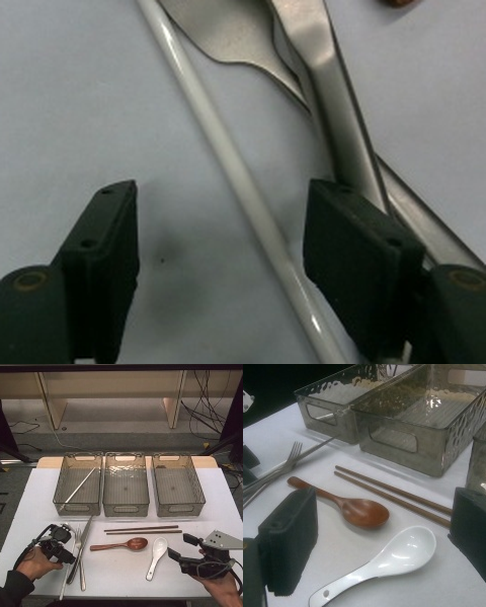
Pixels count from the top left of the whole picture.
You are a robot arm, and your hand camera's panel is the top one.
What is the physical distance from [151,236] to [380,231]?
0.206 ft

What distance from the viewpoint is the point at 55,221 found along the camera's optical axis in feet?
0.349

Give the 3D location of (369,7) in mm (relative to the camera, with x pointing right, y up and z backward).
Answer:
(34, 48, -114)

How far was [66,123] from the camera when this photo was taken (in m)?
0.105

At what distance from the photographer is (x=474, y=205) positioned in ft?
0.406

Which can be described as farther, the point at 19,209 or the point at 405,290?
the point at 19,209

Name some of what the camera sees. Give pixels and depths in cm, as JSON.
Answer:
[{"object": "steel fork", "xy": [232, 28], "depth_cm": 10.7}, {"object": "thin white chopstick", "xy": [214, 136], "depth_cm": 11.1}]

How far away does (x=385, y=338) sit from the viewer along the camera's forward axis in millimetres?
73

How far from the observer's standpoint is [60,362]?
46 mm

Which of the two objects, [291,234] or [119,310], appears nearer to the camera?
[119,310]

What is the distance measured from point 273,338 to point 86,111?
0.280 ft

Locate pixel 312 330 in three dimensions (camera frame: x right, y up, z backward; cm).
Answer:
(2.0, -4.4, -12.0)

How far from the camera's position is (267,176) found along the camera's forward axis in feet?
0.376

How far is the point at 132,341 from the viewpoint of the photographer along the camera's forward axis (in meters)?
0.113

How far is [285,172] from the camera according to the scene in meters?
0.115

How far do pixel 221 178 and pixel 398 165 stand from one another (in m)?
0.051
